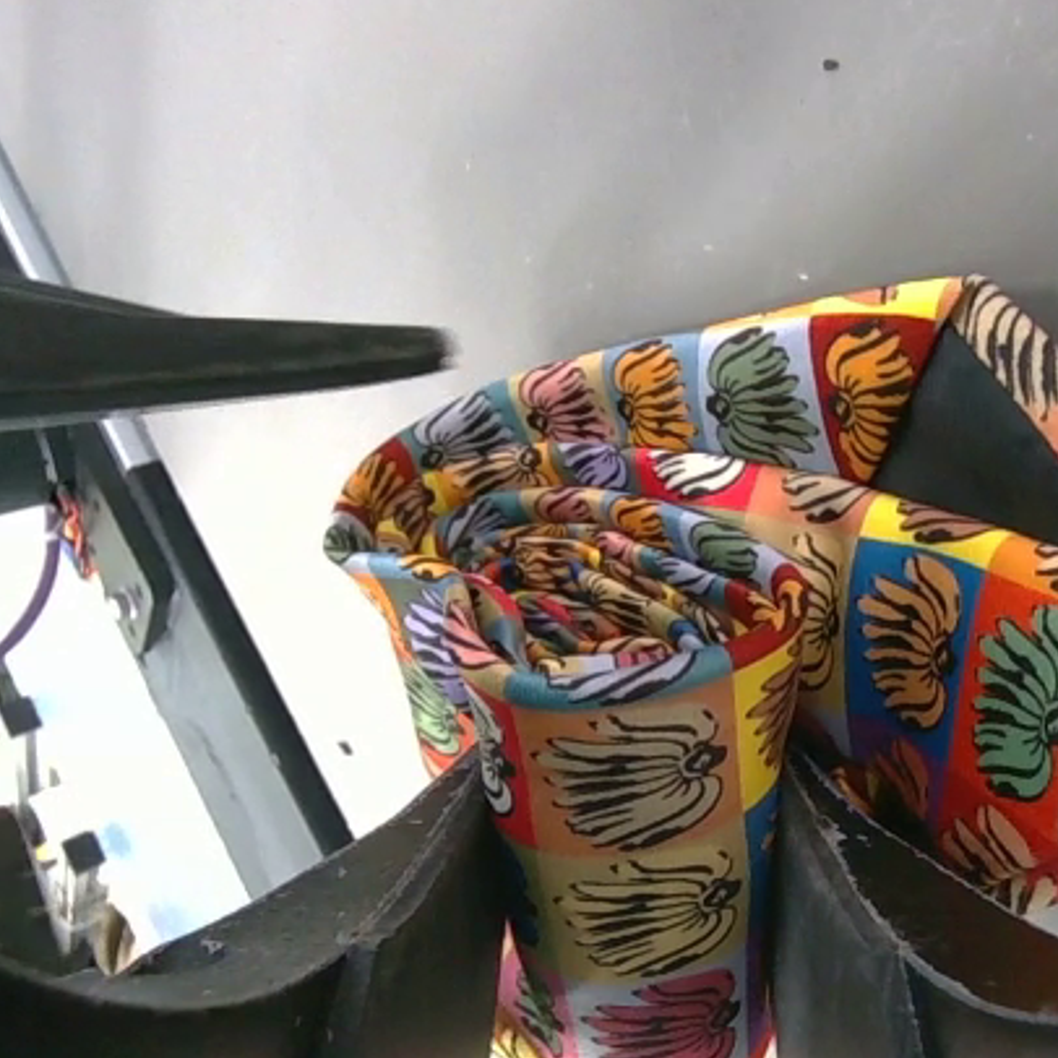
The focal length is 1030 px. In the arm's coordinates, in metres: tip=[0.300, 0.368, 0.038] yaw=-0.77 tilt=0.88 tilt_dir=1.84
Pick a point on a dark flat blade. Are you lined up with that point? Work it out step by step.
Dark flat blade: at (92, 350)
Going straight down, the gripper lands at: (743, 699)
Gap right in the picture ~ -0.030 m
Gap up in the picture ~ 0.061 m
Picture right, in the arm's axes = (cos(yaw), sin(yaw)) = (cos(-0.77), sin(-0.77)) = (0.718, -0.696)
Picture up, in the arm's axes = (-sin(yaw), cos(yaw)) = (0.696, 0.718)
Move = gap right * picture right + gap up * picture up = -0.030 * (0.718, -0.696) + 0.061 * (0.696, 0.718) = (0.021, 0.065) m
Goal = tip + move = (0.300, 0.368) + (0.021, 0.065) = (0.321, 0.433) m
Distance to move = sqrt(0.021**2 + 0.065**2) = 0.068 m
Lined up (within 0.02 m)? 0.068 >= 0.02, so no
